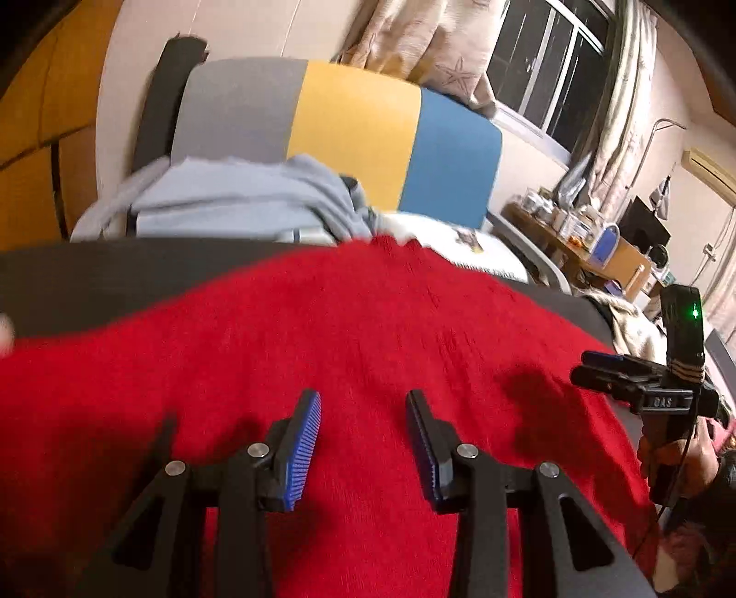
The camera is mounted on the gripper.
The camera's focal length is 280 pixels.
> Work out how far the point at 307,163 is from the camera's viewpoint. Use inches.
26.3 inches
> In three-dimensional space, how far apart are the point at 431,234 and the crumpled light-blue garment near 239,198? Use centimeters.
49.6 centimeters
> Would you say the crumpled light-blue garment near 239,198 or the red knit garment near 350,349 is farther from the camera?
the crumpled light-blue garment
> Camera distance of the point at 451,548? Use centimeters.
12.7 centimeters
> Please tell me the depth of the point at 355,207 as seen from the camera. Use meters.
0.753 meters
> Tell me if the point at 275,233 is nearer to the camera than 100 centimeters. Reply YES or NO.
YES
